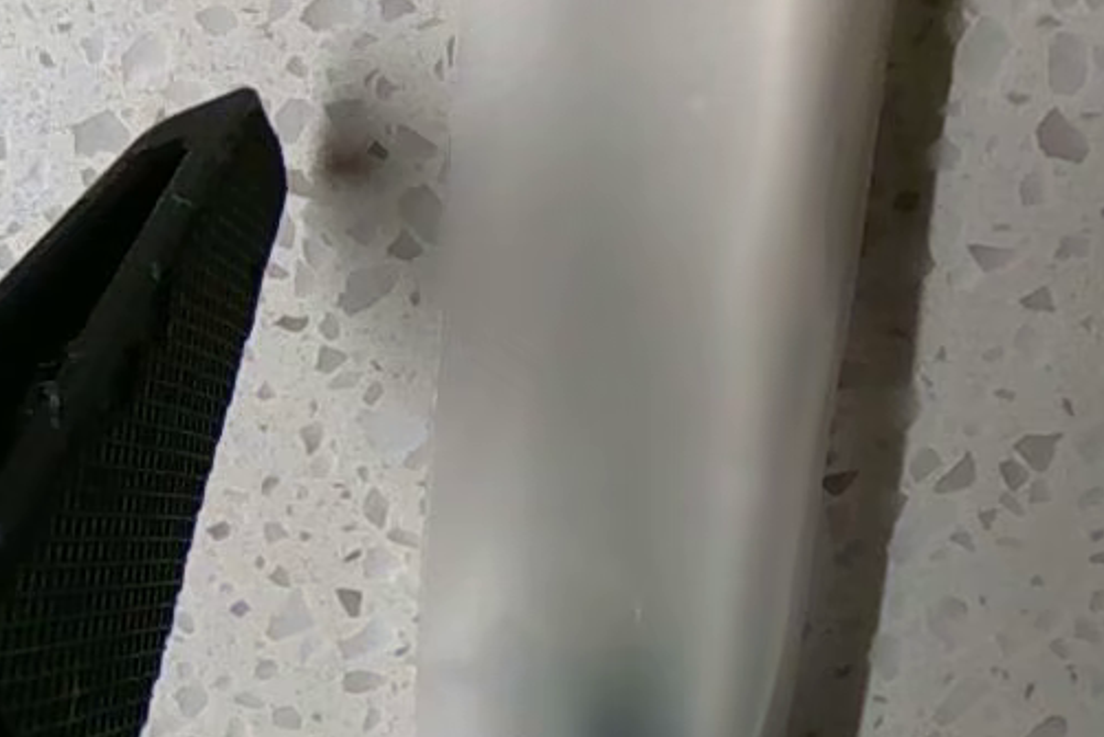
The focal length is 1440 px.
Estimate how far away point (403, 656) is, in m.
0.146
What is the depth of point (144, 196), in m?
0.101
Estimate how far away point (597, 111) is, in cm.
12.2
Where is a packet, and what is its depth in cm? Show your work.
Position in the image: (663, 293)
Edges: (449, 153), (863, 193)
Apparent size = sqrt((863 - 449)^2 + (193 - 153)^2) = 416 px
True size: about 3.6 cm
Depth = focal length * true size / apparent size = 1440 * 3.6 / 416 = 12.5 cm
